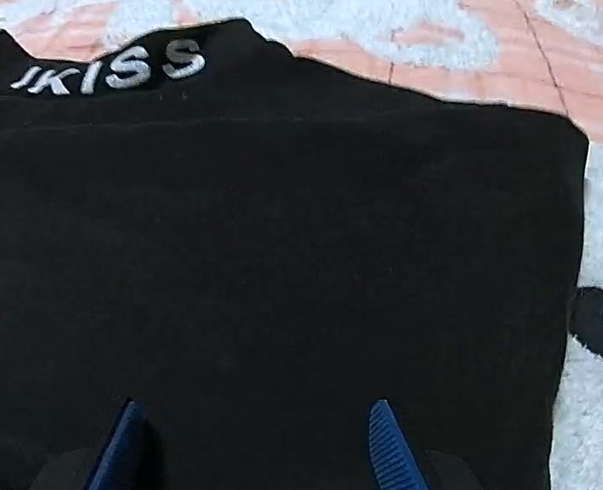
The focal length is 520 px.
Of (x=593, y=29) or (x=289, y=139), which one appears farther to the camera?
(x=593, y=29)

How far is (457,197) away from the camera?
0.15m

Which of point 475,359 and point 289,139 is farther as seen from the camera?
point 289,139

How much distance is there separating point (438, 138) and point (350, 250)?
53 millimetres

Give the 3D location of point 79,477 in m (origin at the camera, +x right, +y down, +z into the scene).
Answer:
(-0.038, 0.041, 0.079)

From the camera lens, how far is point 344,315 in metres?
0.13

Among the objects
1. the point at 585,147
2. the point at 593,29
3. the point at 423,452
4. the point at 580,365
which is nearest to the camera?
the point at 423,452

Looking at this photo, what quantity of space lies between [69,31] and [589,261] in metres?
0.31

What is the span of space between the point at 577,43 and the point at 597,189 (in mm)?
125

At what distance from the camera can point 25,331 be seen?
13.4 cm

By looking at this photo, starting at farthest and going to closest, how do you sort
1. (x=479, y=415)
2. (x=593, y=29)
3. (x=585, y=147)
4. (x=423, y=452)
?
1. (x=593, y=29)
2. (x=585, y=147)
3. (x=479, y=415)
4. (x=423, y=452)

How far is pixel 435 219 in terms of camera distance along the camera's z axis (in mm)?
148

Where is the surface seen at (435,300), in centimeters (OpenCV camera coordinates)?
(3.5, 1.4, 13.3)

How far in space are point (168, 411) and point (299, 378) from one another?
3.3cm

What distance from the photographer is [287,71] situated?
20.4cm

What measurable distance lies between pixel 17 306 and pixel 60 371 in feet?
0.10

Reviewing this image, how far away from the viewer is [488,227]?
0.14 meters

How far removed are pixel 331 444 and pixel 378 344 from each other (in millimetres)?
28

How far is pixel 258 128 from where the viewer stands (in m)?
0.18

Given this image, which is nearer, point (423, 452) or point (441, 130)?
point (423, 452)

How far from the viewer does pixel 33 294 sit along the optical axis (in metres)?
0.14

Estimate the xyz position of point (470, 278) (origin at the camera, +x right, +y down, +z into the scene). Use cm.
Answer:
(4.6, 0.9, 13.6)

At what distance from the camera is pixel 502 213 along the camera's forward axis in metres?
0.15
